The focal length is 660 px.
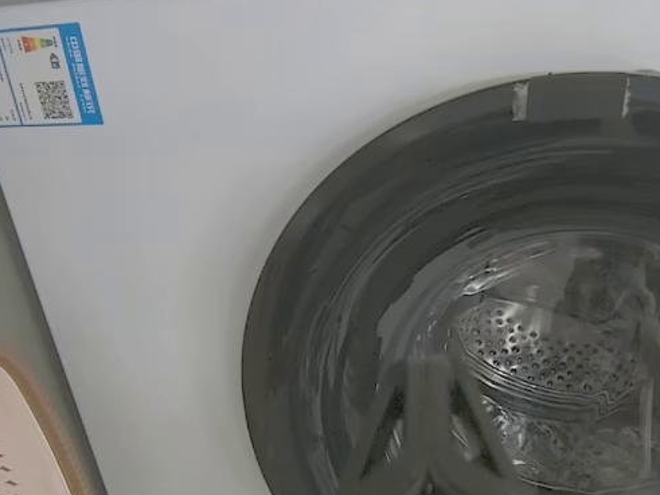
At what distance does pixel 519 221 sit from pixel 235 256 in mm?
214

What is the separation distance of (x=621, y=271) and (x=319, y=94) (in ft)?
0.780

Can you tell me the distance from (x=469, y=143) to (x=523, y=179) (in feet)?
0.136

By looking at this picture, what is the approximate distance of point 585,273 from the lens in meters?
0.453

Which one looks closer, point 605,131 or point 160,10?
point 605,131

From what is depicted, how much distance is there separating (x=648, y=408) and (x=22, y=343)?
0.523m

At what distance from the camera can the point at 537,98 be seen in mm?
383

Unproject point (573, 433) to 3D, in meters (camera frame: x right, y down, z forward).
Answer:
(0.191, 0.147, 0.488)

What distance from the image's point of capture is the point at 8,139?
55.0 cm

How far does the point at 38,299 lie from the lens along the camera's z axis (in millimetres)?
624

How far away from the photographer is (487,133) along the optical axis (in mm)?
404

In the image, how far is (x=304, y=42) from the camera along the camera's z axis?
450 mm

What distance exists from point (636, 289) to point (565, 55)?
0.544 feet

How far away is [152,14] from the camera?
1.568ft

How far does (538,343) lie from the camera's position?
0.485 metres

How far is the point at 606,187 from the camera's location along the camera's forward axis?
0.399 m

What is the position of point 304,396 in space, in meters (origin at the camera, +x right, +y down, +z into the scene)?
(-0.019, 0.114, 0.503)

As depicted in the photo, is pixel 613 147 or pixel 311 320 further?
pixel 311 320

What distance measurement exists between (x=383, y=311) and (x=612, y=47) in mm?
230

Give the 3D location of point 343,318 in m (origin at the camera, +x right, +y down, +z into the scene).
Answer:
(0.010, 0.052, 0.481)
